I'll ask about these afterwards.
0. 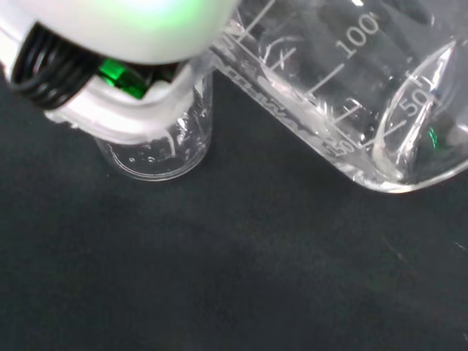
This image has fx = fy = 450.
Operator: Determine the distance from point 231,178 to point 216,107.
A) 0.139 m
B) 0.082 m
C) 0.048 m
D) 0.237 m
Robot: C
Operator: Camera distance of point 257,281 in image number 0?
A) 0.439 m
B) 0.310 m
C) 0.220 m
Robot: C
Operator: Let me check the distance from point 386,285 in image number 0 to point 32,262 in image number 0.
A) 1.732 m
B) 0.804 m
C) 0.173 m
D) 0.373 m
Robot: C
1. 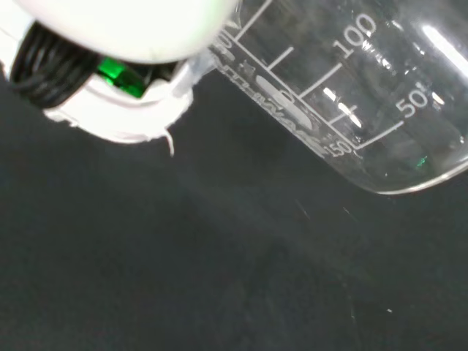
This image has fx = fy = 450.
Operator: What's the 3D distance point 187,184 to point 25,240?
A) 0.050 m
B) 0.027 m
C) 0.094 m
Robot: C
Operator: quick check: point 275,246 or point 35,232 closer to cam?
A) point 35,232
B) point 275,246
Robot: A
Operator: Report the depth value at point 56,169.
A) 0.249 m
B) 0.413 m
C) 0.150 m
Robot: A
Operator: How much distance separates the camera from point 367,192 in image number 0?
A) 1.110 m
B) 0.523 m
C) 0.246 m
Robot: C
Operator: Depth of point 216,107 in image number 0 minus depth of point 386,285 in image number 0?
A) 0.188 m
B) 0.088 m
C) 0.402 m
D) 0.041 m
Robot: D
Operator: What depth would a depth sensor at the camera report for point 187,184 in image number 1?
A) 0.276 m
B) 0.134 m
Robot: A
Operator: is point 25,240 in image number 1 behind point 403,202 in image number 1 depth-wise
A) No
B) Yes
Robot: A
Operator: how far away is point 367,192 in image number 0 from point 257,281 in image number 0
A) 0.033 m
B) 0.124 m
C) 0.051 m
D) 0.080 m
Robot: D
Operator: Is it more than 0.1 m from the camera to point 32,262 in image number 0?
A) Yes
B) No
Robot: A
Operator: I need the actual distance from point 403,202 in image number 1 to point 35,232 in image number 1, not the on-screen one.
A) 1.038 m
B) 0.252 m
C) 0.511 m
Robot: B
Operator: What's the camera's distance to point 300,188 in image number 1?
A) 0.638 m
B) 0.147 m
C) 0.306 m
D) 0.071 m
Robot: C
